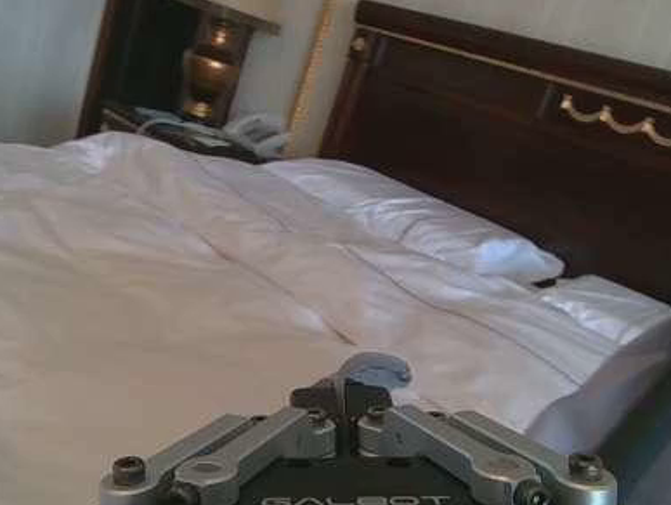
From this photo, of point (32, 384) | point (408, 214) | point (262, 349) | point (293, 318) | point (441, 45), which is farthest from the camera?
point (441, 45)

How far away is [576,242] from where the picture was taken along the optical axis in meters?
1.871

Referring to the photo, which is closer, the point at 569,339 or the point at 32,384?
the point at 32,384

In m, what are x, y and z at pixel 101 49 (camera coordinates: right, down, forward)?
(-1.232, -1.068, 3.508)

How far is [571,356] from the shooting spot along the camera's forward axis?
1.042m

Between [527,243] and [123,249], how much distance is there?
118.8 centimetres

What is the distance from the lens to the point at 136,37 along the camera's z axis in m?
3.539

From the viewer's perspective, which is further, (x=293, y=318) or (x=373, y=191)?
(x=373, y=191)

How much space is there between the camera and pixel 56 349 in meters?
0.710

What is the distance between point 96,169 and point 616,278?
133.3 centimetres

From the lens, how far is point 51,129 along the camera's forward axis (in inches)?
140.54

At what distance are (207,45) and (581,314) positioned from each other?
1746 mm

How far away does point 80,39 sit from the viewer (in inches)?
137.49

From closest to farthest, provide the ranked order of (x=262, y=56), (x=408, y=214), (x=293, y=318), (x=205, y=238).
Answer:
(x=293, y=318)
(x=205, y=238)
(x=408, y=214)
(x=262, y=56)

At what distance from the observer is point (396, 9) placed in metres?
2.216

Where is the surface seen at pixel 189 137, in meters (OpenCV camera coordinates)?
(-0.493, -0.387, 2.281)

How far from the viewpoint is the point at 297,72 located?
2.594m

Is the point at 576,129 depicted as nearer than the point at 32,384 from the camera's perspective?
No

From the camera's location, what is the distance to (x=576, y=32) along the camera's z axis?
1.918m

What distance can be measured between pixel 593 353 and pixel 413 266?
1.100 feet

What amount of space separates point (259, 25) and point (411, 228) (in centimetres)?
116.3

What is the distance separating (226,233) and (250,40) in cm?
173.1

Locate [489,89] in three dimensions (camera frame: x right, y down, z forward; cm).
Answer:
(45.2, -48.0, 202.8)
